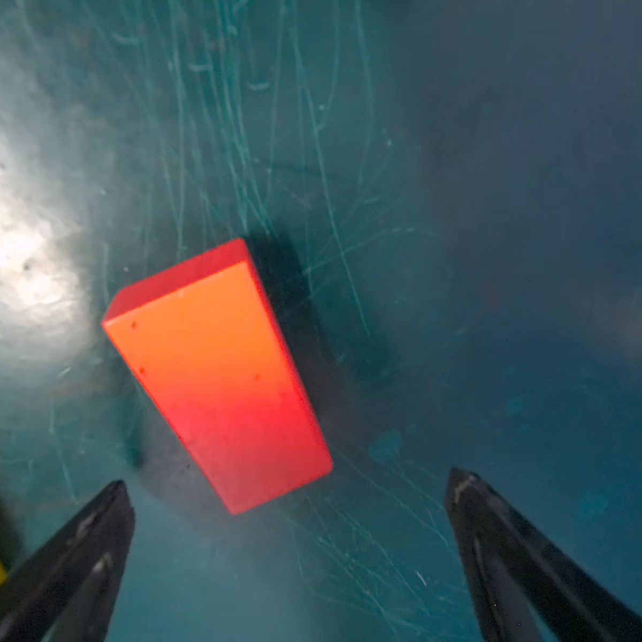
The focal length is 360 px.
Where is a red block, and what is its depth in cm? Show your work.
Location: (192, 328)
Opposite edges: (159, 410), (289, 353)
Size in pixels = sqrt((289 - 159)**2 + (410 - 353)**2) = 142 px
True size ~ 3.1 cm
Depth = focal length * true size / size in pixels = 360 * 3.1 / 142 = 7.9 cm
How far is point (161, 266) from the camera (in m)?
0.081
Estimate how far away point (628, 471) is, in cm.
15.7
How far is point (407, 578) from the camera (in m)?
0.155
